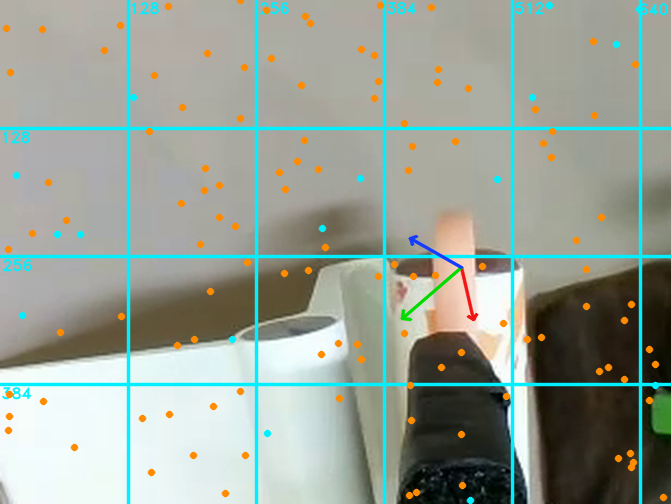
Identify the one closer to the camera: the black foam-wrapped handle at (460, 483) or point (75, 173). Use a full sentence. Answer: Of the two, the black foam-wrapped handle at (460, 483) and point (75, 173), the one nearest the camera is the black foam-wrapped handle at (460, 483).
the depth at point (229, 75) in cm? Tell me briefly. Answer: The camera is separated from point (229, 75) by 25.8 cm.
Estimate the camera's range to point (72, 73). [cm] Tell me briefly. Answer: Point (72, 73) lies at roughly 22.7 cm from the camera.
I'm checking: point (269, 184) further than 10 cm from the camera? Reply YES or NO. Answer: YES
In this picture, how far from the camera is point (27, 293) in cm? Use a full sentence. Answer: From where the picture was taken, point (27, 293) is about 22.0 cm away.
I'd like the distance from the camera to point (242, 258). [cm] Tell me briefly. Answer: Along the camera's viewing axis, point (242, 258) is 26.2 cm out.
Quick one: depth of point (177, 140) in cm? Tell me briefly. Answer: The camera is separated from point (177, 140) by 24.8 cm.
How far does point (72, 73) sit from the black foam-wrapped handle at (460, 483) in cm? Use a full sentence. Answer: The 3D distance between the black foam-wrapped handle at (460, 483) and point (72, 73) comes to 17.7 cm.
